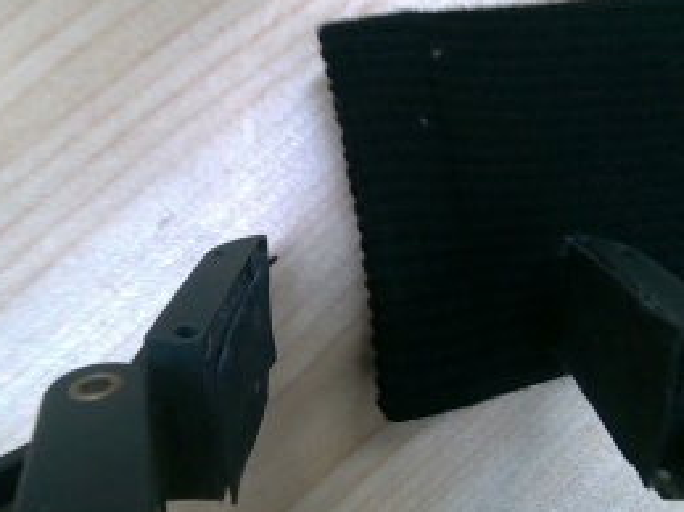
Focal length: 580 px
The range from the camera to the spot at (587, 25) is 121 millimetres.
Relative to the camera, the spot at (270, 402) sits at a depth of 115 millimetres.
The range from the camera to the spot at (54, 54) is 118 millimetres.
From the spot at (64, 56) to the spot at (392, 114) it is 68 millimetres.
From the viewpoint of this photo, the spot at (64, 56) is 118 millimetres away.
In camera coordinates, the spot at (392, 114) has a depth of 114 millimetres.
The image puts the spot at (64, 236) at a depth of 115 millimetres.
